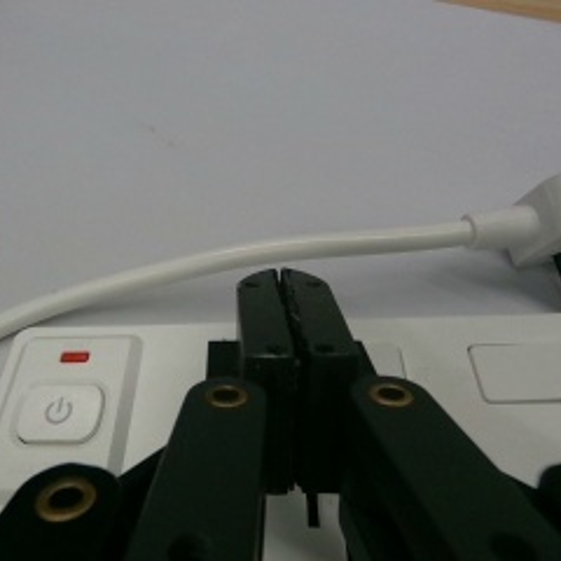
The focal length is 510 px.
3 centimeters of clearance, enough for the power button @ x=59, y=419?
Yes

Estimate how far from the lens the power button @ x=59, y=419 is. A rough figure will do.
11 centimeters

